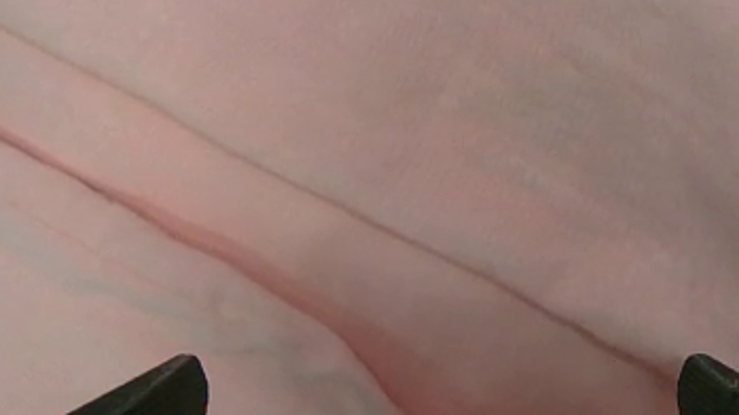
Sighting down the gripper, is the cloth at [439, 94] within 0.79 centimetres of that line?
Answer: Nope.
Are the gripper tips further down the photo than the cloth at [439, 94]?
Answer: Yep.
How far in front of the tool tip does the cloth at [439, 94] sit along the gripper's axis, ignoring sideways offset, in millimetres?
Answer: About 55 millimetres.
